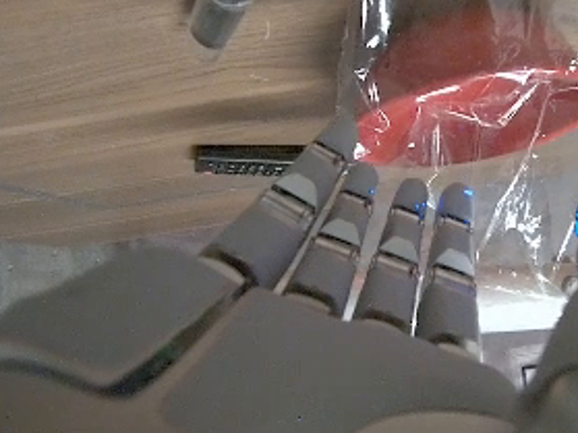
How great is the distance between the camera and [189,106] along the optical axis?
1.104 ft

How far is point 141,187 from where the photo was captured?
1.804 feet

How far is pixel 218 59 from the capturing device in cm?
27.5

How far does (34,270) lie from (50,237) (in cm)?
7.9

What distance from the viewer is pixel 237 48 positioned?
0.27 meters

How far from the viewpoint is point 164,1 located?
0.23 m

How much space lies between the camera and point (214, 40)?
23.4cm

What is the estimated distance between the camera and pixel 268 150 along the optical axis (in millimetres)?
436

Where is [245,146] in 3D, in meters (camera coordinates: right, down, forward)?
(-0.032, -0.056, 0.424)

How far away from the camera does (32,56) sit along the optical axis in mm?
273

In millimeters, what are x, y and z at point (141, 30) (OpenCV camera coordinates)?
(-65, -82, 247)

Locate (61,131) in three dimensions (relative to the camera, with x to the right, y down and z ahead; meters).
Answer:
(-0.150, -0.055, 0.375)

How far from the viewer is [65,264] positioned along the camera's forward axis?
2.996 ft

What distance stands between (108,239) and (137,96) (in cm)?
59.2

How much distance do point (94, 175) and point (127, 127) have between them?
0.14m
